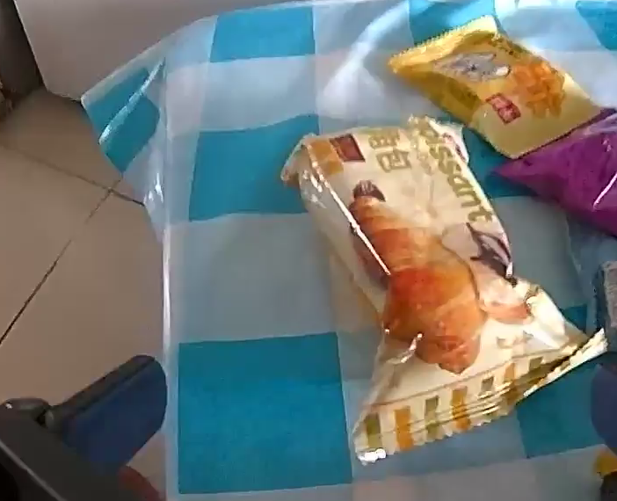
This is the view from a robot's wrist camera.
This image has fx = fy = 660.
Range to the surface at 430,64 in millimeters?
304 mm.

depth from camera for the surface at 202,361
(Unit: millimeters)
224 mm.

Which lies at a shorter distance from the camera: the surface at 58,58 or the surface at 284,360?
The surface at 284,360.

